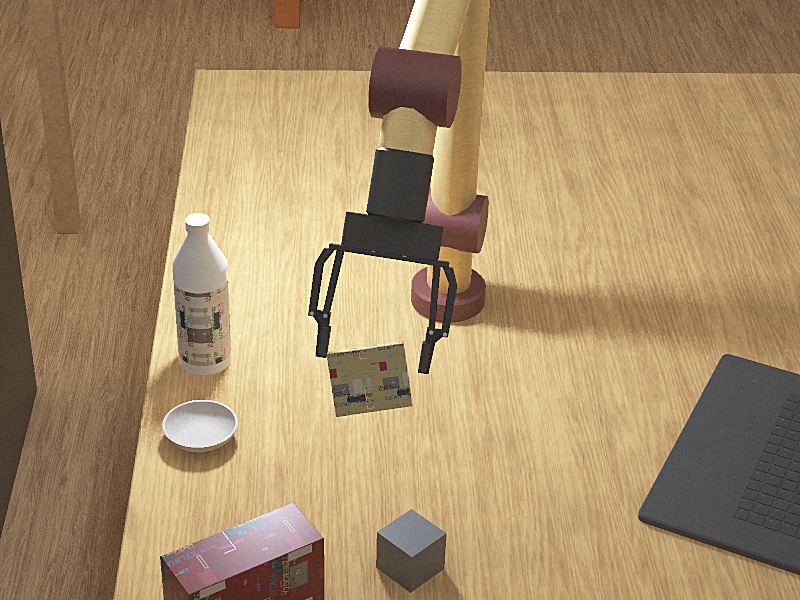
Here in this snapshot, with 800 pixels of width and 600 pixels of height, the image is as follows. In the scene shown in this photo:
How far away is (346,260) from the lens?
2.273m

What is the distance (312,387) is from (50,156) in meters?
1.697

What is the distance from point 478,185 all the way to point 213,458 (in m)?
0.751

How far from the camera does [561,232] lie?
2350 mm

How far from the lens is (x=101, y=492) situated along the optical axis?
2922mm

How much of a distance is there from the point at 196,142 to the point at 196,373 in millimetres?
619

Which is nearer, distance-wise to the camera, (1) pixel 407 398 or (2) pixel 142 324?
(1) pixel 407 398

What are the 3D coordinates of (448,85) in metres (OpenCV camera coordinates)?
(0.051, -0.226, 1.650)

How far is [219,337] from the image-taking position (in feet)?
6.621

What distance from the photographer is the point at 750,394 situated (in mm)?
2019

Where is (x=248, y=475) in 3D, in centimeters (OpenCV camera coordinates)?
(-18.2, 21.1, 188.3)

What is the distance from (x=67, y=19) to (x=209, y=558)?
3.261 metres

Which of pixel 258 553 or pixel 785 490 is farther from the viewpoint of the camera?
pixel 785 490

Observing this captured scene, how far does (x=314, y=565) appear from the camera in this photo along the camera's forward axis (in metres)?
1.668

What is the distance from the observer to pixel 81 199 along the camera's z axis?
3.774 meters

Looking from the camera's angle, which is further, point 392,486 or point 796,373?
point 796,373

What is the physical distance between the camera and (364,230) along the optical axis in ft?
5.558
